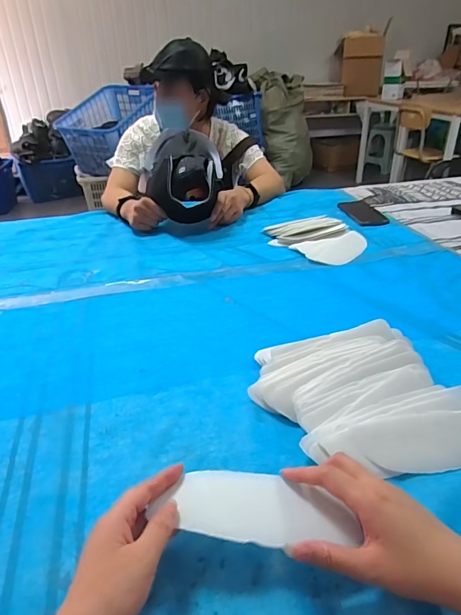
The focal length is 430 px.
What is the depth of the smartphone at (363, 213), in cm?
107.5
